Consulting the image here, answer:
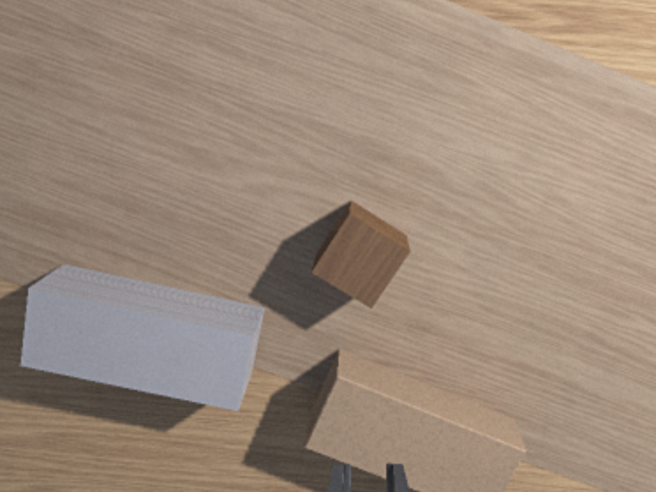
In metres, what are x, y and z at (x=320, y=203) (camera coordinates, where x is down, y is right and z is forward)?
(-0.021, -0.004, 0.368)

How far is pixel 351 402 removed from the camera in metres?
0.35

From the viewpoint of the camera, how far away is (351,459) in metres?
0.36

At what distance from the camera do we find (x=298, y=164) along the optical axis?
363mm

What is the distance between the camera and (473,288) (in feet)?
1.23

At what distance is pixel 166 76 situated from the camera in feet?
1.17

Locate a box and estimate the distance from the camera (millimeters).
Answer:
(415, 434), 358 millimeters

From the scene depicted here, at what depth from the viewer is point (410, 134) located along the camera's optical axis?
0.36m

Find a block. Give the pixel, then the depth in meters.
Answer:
(360, 254), 0.338 meters

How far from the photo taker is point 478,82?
1.144ft

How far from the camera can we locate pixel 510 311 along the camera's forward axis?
0.38 metres
